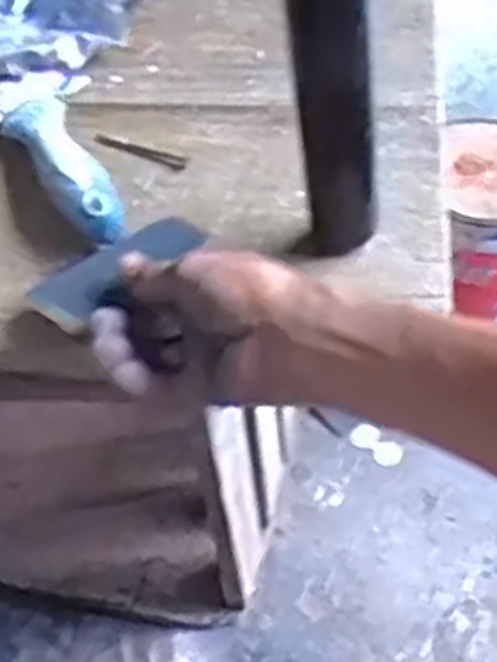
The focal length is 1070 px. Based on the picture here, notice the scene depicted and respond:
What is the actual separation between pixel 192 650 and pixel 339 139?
60.2 centimetres

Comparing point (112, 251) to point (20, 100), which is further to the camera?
point (20, 100)

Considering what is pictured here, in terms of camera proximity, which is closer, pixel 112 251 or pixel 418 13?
pixel 112 251

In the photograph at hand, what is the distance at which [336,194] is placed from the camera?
0.552 m

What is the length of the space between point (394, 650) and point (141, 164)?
543 millimetres

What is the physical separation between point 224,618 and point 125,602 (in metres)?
0.092

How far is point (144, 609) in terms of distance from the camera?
994mm

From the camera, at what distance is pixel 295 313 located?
0.458 metres

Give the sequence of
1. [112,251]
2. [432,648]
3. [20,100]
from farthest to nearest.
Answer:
[432,648] > [20,100] > [112,251]

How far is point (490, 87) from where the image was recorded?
1.625 meters

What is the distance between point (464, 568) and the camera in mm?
1000

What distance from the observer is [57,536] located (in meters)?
1.046

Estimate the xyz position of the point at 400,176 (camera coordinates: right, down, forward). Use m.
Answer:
(0.089, -0.090, 0.616)

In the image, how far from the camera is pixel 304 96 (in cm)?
51.7

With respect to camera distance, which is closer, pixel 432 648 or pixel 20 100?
pixel 20 100

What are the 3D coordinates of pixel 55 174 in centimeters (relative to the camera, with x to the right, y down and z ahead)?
(-10.4, -8.5, 59.9)

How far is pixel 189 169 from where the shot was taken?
2.080 feet

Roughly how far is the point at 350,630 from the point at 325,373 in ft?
1.924

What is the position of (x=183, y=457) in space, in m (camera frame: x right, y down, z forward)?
(-0.062, 0.124, 1.059)

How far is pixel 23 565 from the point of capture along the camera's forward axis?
3.385ft

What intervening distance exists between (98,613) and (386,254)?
22.14 inches

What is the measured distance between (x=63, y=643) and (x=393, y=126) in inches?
23.76

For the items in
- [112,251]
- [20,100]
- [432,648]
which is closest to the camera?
[112,251]
